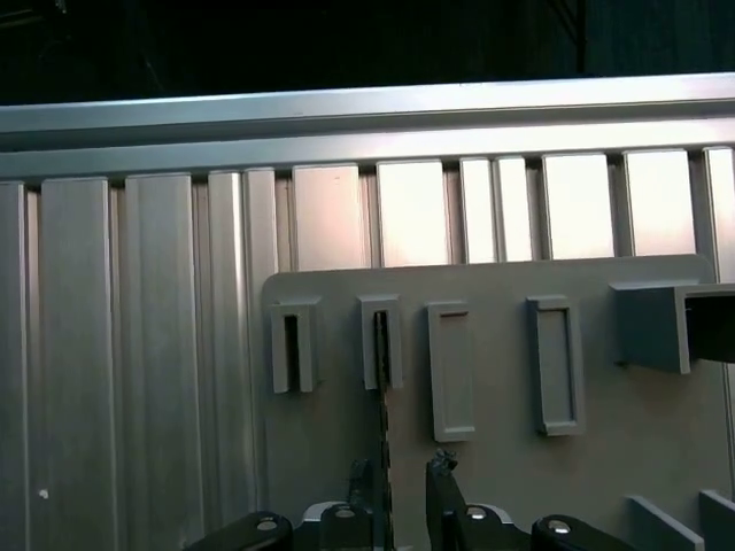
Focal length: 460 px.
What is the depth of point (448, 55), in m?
1.058
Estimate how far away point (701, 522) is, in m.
0.201
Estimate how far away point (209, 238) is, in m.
0.214
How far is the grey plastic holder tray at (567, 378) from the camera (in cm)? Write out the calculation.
Real size ≈ 21.1 cm
Opposite edges: (265, 402), (725, 402)
Size in pixels = 725 − 265 = 460 px
Distance = focal length × real size ÷ size in pixels = 460 × 21.1 ÷ 460 = 21.1 cm
